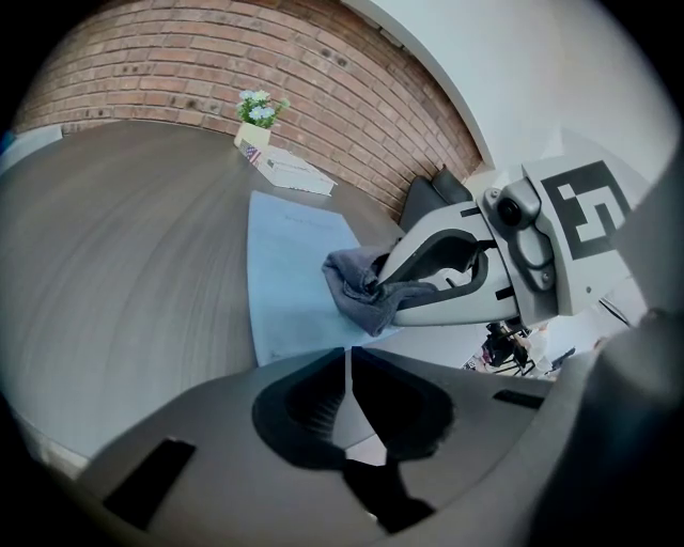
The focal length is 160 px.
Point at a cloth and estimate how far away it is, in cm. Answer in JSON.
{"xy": [371, 305], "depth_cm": 11.5}
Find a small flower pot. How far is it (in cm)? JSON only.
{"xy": [254, 136], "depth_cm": 34.5}
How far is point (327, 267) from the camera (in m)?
0.16
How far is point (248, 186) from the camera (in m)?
0.22
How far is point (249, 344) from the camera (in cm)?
8.3
